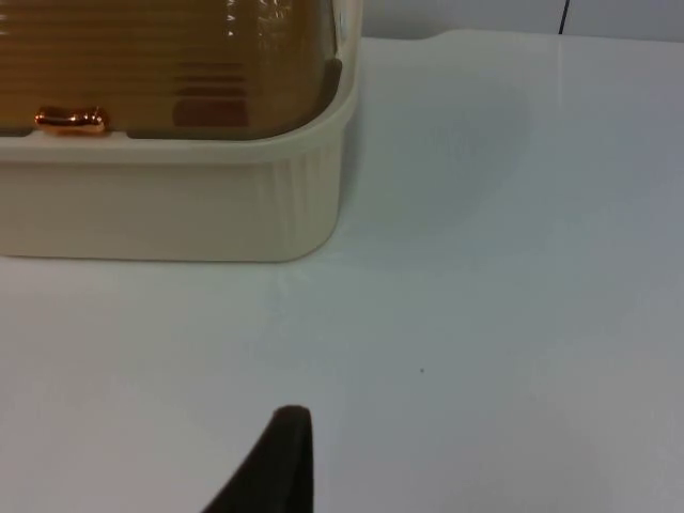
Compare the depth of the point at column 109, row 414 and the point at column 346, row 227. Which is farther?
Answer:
The point at column 346, row 227
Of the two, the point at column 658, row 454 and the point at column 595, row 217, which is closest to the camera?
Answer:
The point at column 658, row 454
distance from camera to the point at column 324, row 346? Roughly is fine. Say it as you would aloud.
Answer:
Four hundred fifty-five millimetres
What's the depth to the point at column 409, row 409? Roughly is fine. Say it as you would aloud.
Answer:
Four hundred twenty-two millimetres
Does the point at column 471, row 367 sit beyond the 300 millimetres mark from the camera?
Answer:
Yes
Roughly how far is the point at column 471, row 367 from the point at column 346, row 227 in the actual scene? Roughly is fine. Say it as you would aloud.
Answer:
One hundred sixty-one millimetres
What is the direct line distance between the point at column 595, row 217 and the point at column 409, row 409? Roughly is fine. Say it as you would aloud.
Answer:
Two hundred thirty-six millimetres
